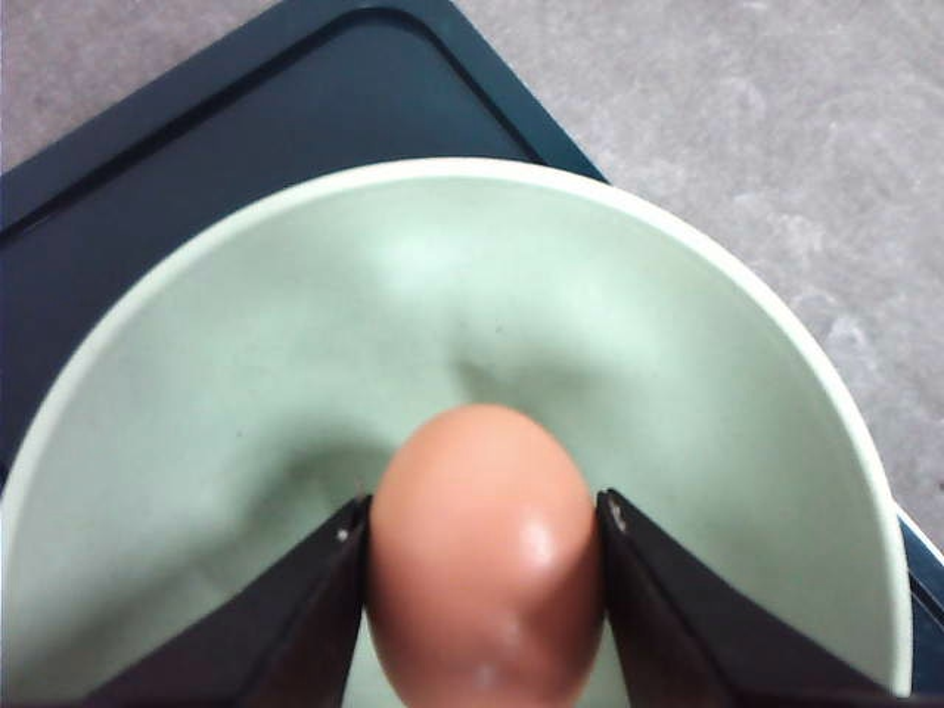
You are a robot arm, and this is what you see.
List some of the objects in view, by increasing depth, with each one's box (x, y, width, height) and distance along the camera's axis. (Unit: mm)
light green bowl: [1, 159, 909, 540], 129 mm
black tray: [0, 0, 944, 692], 176 mm

